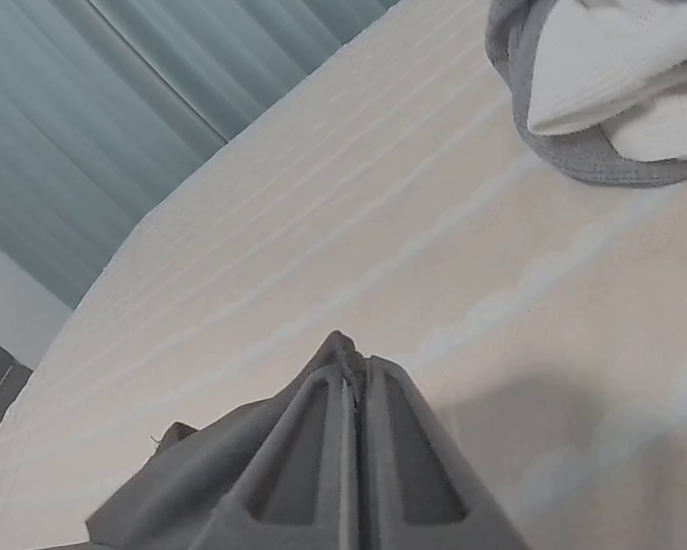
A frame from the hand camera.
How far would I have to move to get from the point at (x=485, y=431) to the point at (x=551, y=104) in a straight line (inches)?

5.4 inches.

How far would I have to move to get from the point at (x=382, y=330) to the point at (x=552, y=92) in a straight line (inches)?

5.8 inches.

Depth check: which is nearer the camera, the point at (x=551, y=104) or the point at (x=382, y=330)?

The point at (x=551, y=104).

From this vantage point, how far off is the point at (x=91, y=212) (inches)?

69.3 inches.

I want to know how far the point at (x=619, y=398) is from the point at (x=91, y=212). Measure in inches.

82.9 inches.

